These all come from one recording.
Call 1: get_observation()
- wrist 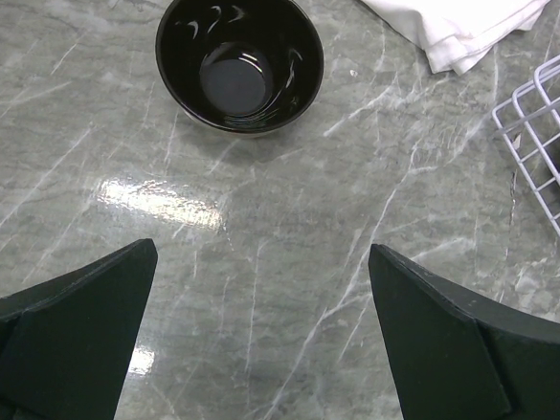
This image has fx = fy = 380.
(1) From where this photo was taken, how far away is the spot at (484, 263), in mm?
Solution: 338 mm
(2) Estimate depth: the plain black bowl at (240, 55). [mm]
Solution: 298 mm
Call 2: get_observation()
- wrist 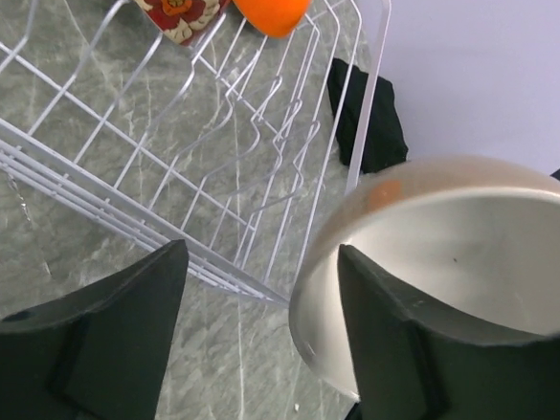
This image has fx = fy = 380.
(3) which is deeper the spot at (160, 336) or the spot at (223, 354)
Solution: the spot at (223, 354)
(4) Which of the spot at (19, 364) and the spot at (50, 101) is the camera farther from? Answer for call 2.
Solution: the spot at (50, 101)
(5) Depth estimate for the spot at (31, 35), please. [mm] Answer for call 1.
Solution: 278 mm
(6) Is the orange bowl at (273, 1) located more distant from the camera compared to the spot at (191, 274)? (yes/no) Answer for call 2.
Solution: yes
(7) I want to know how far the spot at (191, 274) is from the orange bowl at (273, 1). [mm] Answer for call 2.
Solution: 275 mm
